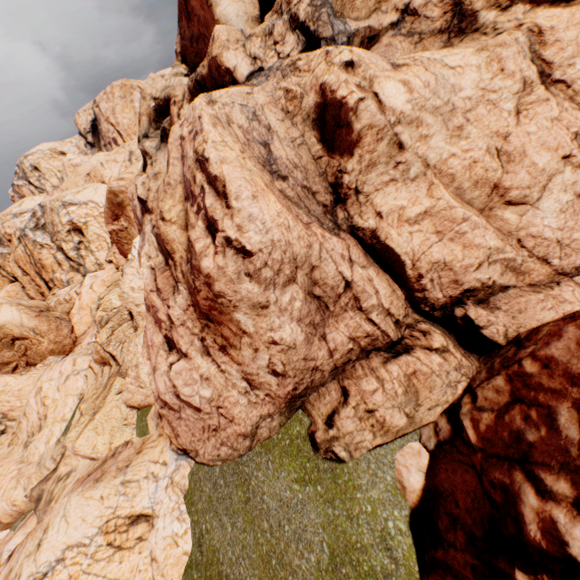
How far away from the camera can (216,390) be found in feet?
19.6

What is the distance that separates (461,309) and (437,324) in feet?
1.72

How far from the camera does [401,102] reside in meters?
4.62

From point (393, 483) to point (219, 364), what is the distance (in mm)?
3733

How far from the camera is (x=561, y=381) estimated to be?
349cm

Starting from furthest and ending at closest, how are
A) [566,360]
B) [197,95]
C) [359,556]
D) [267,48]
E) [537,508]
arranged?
[197,95] → [267,48] → [359,556] → [566,360] → [537,508]

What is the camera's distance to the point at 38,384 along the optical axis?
1423cm

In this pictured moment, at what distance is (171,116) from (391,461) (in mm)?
9234

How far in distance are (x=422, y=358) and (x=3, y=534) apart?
18.1m

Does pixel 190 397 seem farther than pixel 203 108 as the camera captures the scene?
Yes

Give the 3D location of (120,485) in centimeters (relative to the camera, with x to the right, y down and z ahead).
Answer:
(-429, 493, 732)

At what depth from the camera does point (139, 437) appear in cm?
906

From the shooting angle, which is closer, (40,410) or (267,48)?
(267,48)

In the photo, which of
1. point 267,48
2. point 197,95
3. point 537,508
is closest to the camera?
point 537,508

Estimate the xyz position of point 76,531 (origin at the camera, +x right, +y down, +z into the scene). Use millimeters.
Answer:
(-4890, 5534, 6645)

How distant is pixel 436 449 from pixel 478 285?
2797mm

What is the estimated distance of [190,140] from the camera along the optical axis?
5.34 metres

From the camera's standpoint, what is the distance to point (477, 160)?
15.4 feet

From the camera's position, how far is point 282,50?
5555mm

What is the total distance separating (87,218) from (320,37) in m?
46.4

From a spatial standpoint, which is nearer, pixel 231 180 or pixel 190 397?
pixel 231 180

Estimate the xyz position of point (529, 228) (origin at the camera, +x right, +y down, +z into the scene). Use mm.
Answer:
(3904, -996, 4723)

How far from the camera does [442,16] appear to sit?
5.20m
